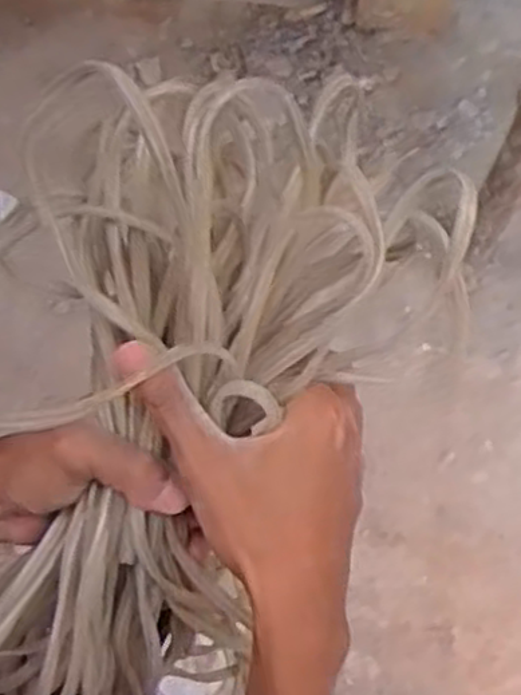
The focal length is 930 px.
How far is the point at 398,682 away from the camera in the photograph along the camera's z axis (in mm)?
1599

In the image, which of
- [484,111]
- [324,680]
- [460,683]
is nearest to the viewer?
[324,680]

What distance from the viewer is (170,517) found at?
0.456 metres

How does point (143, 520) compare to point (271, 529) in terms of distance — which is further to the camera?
point (143, 520)

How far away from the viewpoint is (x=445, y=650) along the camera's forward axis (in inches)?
62.98

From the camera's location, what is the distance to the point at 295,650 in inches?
15.52

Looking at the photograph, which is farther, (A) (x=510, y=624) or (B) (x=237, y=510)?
(A) (x=510, y=624)

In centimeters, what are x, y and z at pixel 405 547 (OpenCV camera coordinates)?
(26.9, 37.2, 169.6)

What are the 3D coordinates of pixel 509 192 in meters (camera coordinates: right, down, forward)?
(0.403, -0.250, 1.503)

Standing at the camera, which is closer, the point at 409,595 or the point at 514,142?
the point at 514,142

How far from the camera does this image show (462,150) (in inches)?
79.62

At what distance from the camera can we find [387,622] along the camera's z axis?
1.624 m

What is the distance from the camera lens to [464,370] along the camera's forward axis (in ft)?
5.854

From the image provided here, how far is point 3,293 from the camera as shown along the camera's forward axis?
6.705 ft

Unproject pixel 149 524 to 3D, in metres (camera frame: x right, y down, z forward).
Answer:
(-0.055, 0.087, 0.454)

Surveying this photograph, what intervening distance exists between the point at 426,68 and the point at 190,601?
177.0 cm

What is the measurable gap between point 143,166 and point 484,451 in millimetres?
1404

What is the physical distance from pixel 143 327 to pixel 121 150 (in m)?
0.084

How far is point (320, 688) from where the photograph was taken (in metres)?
0.398

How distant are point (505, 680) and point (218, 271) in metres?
1.350

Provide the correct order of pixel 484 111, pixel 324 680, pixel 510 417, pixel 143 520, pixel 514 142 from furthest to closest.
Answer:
1. pixel 484 111
2. pixel 510 417
3. pixel 514 142
4. pixel 143 520
5. pixel 324 680

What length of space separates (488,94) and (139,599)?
1804mm

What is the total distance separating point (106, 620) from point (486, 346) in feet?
4.724
